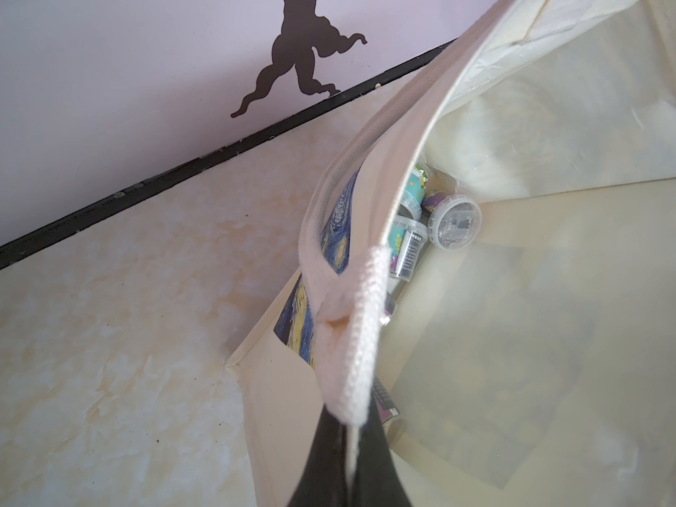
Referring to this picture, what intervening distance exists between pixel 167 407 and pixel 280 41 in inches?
17.95

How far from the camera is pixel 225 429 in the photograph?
0.322 meters

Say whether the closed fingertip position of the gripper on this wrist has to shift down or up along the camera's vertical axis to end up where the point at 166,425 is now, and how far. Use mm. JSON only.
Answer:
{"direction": "down", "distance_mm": 128}

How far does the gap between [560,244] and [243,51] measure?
434 millimetres

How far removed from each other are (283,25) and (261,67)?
0.193 ft

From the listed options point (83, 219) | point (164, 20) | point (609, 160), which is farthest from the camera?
point (83, 219)

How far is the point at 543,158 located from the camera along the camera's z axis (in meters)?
0.274

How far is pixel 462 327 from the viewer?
31.1cm

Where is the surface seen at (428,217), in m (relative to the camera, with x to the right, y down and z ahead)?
(0.118, -0.044, 0.362)

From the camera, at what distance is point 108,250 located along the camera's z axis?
0.374 m

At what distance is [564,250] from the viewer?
0.278 metres

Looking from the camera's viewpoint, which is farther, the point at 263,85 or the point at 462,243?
the point at 263,85

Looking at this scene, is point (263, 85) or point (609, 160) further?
point (263, 85)

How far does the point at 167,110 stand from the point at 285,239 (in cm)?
21.9

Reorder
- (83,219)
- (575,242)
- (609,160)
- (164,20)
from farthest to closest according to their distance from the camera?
(83,219), (164,20), (575,242), (609,160)

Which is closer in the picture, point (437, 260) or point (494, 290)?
point (494, 290)

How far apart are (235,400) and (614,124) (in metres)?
0.431

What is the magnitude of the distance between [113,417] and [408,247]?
1.239ft

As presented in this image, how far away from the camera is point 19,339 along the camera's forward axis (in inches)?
13.32

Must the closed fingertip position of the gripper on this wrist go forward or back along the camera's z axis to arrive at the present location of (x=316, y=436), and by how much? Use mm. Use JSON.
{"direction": "back", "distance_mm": 23}

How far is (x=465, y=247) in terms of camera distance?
13.71 inches

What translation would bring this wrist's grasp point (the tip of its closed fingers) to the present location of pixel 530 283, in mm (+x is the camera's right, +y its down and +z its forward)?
(198, -18, 194)

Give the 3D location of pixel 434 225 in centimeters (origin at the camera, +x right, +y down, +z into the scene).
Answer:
(12.0, -3.3, 34.4)

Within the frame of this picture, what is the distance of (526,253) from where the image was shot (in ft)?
0.993

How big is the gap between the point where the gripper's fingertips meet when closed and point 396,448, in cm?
22.5

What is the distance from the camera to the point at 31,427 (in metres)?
0.314

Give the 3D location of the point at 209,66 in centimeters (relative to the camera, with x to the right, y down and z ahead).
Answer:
(-16.4, -22.5, 36.0)
